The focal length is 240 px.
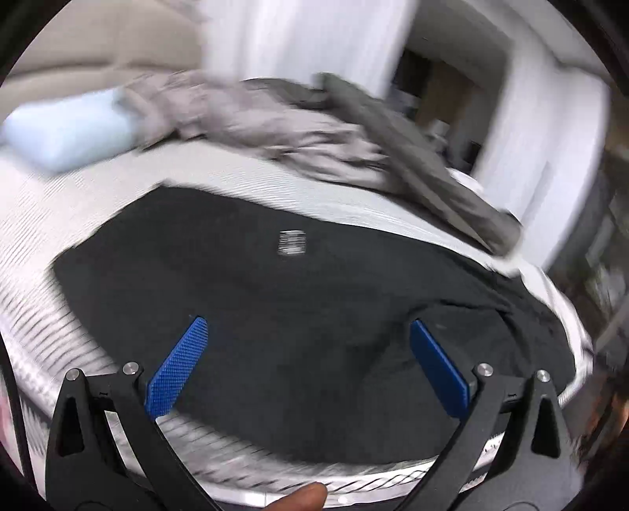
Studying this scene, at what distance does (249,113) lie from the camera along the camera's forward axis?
735mm

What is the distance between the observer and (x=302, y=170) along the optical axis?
28.99 inches

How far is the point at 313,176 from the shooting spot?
0.735 metres

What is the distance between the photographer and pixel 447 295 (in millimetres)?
336

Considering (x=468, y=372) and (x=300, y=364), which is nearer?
(x=468, y=372)

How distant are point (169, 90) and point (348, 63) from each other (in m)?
1.487

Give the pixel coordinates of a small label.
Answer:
(292, 243)

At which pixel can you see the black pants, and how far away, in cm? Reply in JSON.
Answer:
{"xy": [314, 298], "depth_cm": 27.7}

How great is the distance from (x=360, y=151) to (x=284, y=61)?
4.686ft

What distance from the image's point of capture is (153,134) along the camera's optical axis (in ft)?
1.743

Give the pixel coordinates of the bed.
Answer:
(98, 204)

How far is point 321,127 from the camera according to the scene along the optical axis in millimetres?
762

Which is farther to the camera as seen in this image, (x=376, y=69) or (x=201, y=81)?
(x=376, y=69)

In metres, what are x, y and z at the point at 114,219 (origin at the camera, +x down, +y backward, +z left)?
(-0.053, -0.269, 0.287)

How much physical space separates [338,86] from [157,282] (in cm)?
115.5

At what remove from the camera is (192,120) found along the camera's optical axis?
2.075ft

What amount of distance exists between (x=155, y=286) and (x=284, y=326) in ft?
0.473

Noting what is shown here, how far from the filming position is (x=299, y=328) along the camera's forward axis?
9.33 inches

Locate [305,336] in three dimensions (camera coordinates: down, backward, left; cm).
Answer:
(8.0, -23.0, 0.3)

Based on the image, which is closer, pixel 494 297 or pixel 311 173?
pixel 494 297
